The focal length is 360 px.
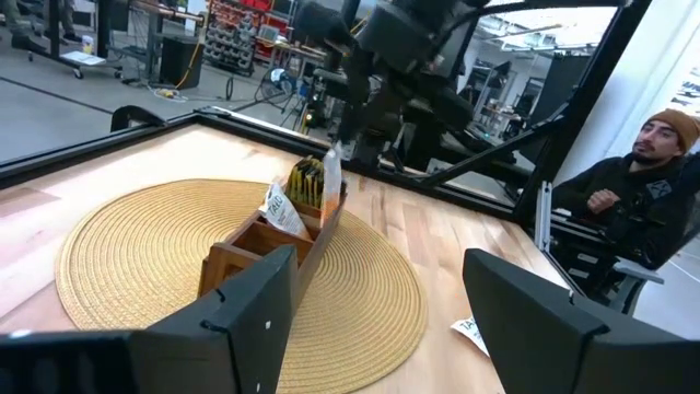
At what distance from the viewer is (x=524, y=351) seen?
7.7 centimetres

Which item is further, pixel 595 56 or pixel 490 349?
pixel 595 56

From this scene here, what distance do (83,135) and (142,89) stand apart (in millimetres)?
1508

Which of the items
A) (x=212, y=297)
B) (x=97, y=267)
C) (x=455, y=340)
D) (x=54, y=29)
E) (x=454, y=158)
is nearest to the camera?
(x=212, y=297)

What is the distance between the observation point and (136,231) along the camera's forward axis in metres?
0.369

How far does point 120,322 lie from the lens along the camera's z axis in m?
0.268

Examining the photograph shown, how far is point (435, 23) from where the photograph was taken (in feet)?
0.983

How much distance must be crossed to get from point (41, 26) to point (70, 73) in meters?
0.626

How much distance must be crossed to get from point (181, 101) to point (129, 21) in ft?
4.117

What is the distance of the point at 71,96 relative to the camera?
2.888 metres

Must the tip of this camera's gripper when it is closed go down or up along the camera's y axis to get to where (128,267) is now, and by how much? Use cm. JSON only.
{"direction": "down", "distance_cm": 4.2}

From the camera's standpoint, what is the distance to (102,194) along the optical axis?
40.9 centimetres

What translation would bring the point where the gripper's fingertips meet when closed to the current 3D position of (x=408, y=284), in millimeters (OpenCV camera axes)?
(59, 85, 333)

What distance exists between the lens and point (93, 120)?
2634 millimetres

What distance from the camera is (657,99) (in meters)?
2.543

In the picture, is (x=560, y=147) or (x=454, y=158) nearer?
(x=560, y=147)

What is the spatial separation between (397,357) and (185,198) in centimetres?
32.4

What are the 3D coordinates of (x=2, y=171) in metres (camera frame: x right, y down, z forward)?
(-0.363, -0.030, 0.363)

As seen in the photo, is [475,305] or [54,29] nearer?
[475,305]

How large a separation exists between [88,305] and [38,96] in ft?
11.268

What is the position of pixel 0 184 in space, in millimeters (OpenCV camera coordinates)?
(-364, -17, 362)

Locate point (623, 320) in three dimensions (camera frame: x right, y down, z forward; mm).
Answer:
(50, 22, 64)

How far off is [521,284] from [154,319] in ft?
0.949

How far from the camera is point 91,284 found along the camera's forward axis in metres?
0.291

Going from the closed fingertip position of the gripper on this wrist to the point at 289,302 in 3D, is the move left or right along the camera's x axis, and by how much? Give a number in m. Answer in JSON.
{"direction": "left", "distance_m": 0.027}

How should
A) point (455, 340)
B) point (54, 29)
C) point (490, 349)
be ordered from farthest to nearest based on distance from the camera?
1. point (54, 29)
2. point (455, 340)
3. point (490, 349)

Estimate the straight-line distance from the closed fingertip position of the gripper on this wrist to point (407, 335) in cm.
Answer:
27.7
